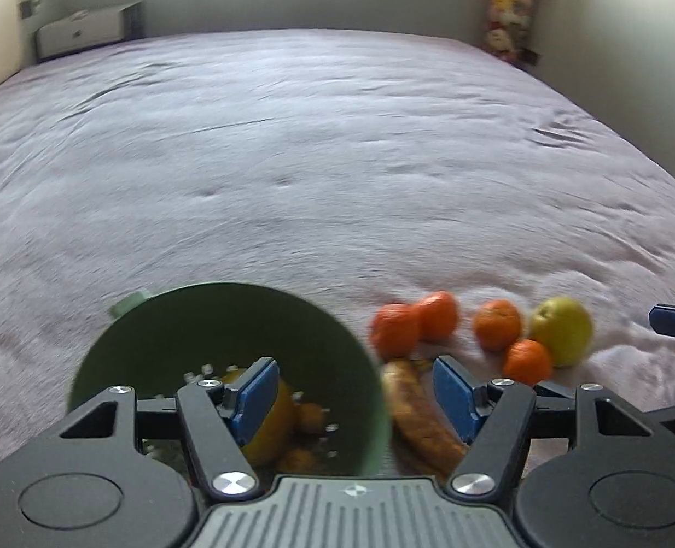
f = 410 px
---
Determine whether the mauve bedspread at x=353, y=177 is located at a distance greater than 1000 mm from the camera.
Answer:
no
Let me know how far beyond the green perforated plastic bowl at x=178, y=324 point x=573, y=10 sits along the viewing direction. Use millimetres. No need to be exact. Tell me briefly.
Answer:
Looks like 1352 mm.
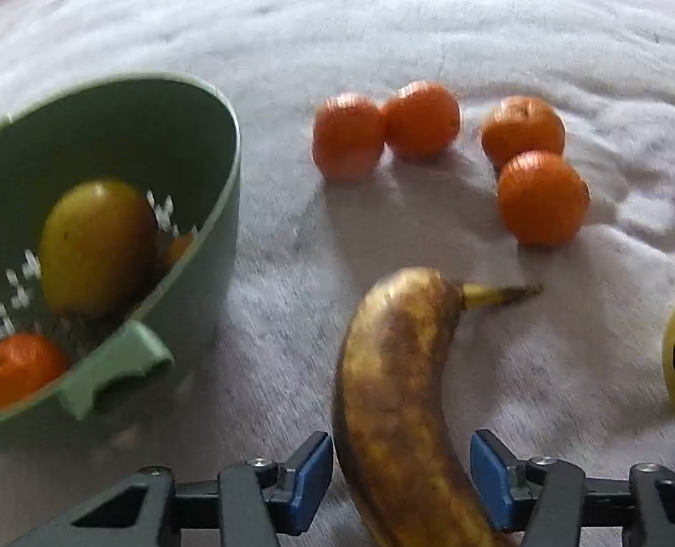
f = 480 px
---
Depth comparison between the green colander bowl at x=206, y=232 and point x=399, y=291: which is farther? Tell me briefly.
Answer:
Point x=399, y=291 is deeper.
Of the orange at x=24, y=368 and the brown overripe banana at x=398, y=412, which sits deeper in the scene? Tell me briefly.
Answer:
Looks like the orange.
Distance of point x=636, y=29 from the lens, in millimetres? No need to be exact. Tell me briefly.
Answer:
Roughly 378 mm from the viewpoint.
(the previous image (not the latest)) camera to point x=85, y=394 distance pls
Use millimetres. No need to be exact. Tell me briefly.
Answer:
About 214 mm.
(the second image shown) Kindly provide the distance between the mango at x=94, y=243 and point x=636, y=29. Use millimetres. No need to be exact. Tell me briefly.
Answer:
My estimate is 509 mm.
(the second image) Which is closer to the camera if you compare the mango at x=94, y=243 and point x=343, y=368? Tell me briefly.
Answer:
Point x=343, y=368 is closer.
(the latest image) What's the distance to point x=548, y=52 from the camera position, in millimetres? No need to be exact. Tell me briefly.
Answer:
About 335 mm.
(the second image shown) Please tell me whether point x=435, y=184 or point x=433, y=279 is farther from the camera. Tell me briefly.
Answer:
That's point x=435, y=184.
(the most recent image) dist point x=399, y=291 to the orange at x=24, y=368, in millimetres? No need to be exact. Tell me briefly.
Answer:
It comes to 157 mm.
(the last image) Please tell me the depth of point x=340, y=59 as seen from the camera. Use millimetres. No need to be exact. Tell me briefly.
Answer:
Its depth is about 346 mm.
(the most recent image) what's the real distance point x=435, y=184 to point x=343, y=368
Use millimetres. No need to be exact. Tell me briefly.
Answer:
That's roughly 139 mm.
